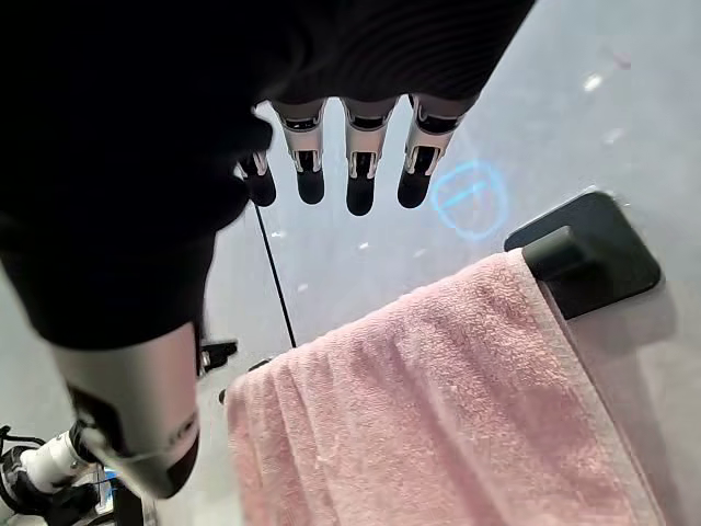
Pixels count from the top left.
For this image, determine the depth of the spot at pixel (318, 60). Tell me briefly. Around 69mm.
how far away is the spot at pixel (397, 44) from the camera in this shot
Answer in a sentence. The camera is 70mm from the spot at pixel (397, 44).
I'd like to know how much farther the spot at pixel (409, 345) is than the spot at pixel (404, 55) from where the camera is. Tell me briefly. Roughly 201mm.
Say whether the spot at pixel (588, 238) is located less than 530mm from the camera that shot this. yes
